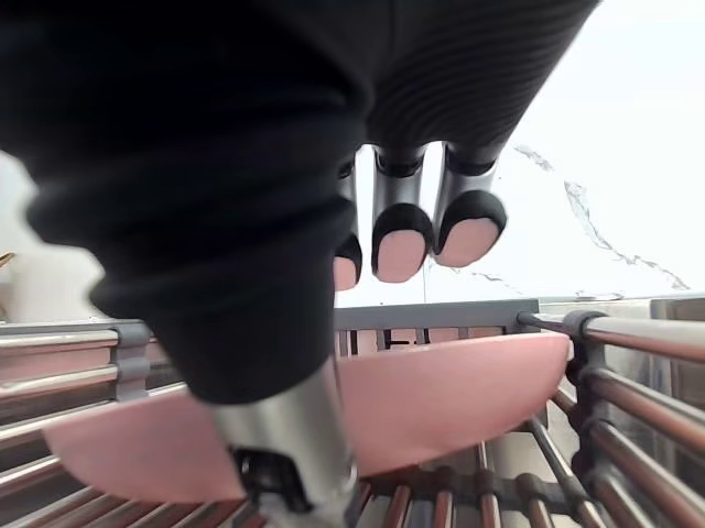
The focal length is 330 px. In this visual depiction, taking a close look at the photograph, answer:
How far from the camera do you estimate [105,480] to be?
104 mm

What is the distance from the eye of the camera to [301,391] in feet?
0.219

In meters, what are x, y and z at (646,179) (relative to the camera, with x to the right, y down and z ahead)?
(0.324, -0.106, 0.355)

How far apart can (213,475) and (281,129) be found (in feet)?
0.338

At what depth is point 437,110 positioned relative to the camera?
0.073 meters

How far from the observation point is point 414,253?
0.395 ft

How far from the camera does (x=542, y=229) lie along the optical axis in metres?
0.382

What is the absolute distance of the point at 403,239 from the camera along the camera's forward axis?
11.6 cm

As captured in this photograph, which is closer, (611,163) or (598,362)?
(598,362)

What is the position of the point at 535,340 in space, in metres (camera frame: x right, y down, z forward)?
(0.054, 0.018, 0.094)

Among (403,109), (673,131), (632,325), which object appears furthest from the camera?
(673,131)

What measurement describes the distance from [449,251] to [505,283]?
0.310 m

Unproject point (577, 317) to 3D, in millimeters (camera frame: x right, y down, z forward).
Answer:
(79, 13, 113)

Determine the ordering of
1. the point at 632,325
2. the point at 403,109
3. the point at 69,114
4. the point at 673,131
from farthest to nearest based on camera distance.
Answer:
the point at 673,131
the point at 632,325
the point at 403,109
the point at 69,114

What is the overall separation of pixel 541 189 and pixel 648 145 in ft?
0.369

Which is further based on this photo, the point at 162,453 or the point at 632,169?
the point at 632,169

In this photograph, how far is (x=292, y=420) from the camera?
2.64 inches

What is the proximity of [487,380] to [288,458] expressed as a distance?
55mm

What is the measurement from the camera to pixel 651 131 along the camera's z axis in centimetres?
35.7

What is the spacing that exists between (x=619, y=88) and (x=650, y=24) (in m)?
0.084

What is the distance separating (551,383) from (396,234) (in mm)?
65

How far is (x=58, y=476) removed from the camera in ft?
0.449
